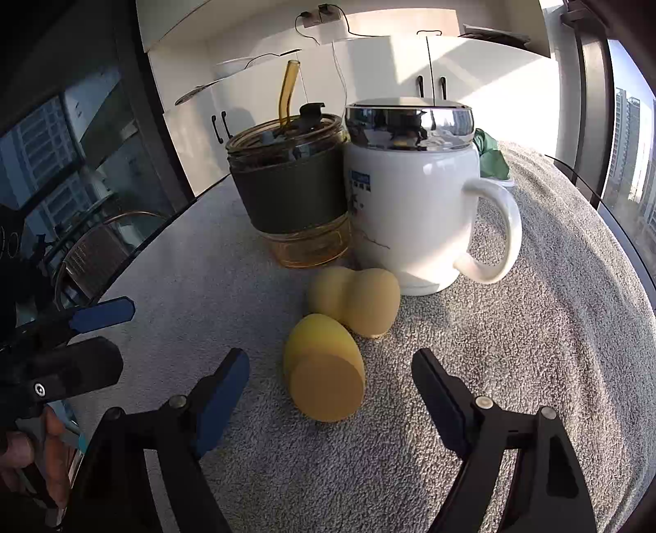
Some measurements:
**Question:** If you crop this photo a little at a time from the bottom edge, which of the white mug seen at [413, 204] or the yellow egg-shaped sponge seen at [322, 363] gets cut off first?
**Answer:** The yellow egg-shaped sponge.

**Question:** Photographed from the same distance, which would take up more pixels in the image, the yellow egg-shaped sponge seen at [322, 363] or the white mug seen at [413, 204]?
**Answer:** The white mug.

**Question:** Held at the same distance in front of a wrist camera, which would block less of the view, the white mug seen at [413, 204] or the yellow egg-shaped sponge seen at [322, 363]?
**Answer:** The yellow egg-shaped sponge.

